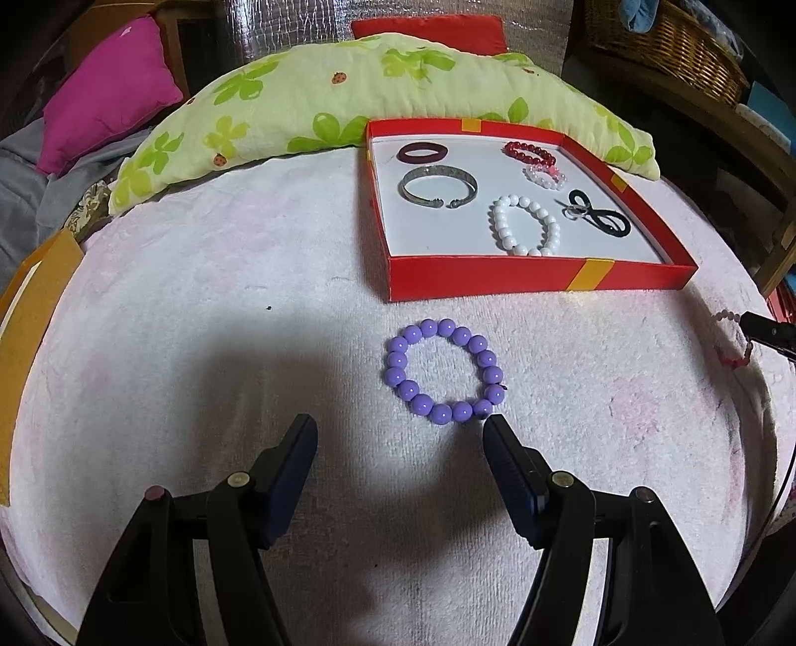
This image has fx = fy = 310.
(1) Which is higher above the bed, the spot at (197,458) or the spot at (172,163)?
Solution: The spot at (172,163).
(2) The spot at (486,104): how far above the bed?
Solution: 5.5 cm.
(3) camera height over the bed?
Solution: 13.1 cm.
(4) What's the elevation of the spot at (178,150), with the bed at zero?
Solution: 5.1 cm.
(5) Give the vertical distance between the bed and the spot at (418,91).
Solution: 6.5 cm.
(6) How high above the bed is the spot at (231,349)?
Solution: 0.0 cm.
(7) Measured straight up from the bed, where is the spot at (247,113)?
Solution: 6.8 cm.
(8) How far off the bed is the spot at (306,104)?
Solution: 6.3 cm.
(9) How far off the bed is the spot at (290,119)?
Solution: 4.8 cm.
